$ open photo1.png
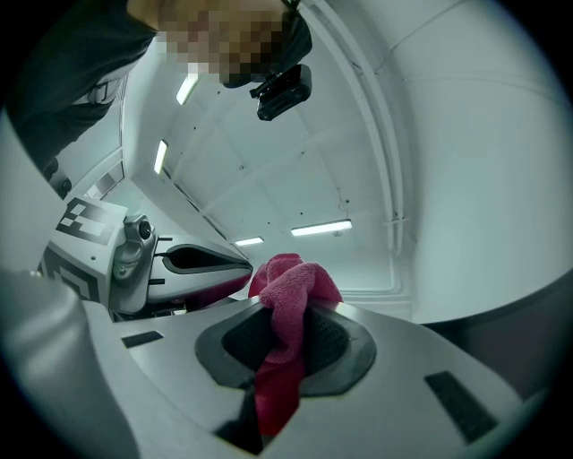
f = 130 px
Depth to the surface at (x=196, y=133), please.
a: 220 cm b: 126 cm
a
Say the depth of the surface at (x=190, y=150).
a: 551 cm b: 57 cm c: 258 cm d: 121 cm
c
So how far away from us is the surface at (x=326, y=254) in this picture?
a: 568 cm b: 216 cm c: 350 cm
c
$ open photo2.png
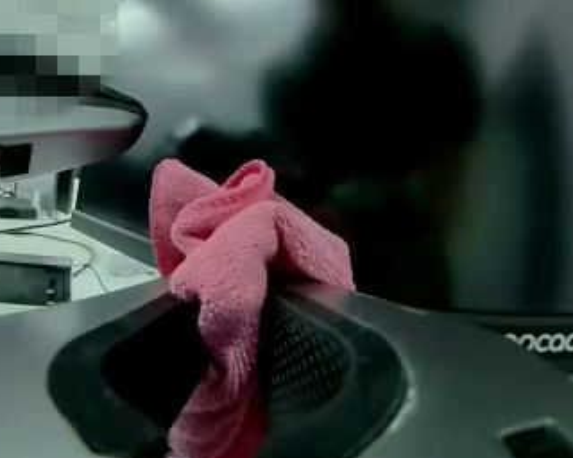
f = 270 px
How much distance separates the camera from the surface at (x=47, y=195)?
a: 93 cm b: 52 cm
b
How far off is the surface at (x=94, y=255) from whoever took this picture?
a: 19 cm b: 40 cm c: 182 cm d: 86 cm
b
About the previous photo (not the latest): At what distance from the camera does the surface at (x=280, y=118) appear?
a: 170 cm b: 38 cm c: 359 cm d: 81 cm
a
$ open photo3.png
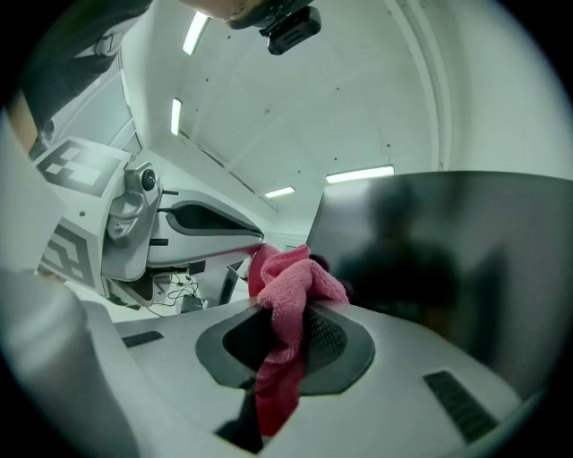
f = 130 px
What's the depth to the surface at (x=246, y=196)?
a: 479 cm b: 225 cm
a
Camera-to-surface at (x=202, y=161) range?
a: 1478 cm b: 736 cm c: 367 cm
c
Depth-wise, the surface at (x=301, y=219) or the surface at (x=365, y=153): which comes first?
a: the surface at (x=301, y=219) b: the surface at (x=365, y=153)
b
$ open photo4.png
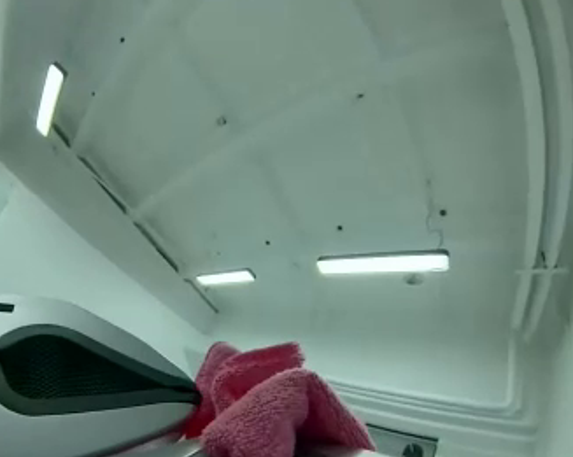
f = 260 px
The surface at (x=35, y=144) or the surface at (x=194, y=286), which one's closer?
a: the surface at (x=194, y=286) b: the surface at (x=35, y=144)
b
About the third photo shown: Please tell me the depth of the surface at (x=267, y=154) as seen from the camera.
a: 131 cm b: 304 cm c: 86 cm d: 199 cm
b
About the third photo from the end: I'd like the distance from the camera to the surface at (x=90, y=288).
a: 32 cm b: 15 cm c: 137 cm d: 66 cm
a
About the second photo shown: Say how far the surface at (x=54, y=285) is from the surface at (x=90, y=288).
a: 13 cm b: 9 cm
b
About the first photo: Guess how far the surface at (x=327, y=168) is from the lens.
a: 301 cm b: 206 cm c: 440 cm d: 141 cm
b
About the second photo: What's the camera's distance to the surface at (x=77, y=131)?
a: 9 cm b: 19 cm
a
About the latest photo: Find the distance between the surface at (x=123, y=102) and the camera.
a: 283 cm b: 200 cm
a
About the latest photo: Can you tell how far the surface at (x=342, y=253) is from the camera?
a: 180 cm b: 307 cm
b
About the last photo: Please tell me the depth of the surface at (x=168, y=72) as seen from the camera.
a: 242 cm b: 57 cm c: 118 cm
a
